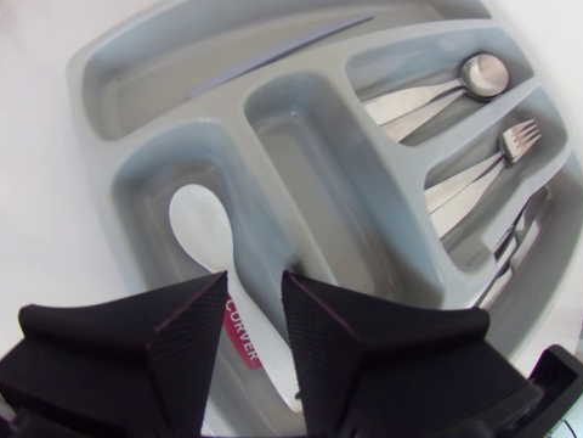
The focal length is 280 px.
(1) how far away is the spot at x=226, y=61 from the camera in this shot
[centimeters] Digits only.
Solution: 15.2
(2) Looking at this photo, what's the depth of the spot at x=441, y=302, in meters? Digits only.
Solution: 0.102
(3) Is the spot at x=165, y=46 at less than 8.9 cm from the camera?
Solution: Nope
